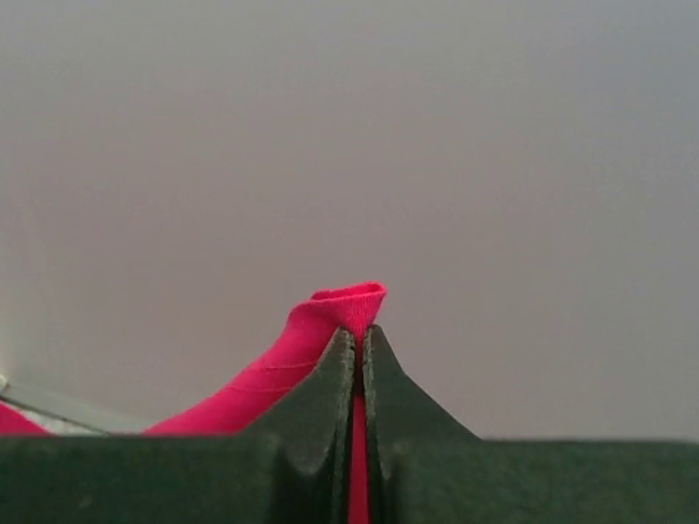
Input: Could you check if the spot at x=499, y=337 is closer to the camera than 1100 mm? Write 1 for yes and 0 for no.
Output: 1
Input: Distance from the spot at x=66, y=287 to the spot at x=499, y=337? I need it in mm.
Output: Roughly 455 mm in a straight line.
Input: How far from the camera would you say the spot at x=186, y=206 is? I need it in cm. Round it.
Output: The depth is 51 cm.
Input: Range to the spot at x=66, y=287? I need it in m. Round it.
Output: 0.63 m from the camera.
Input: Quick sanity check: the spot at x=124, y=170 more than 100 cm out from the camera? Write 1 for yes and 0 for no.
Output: 0
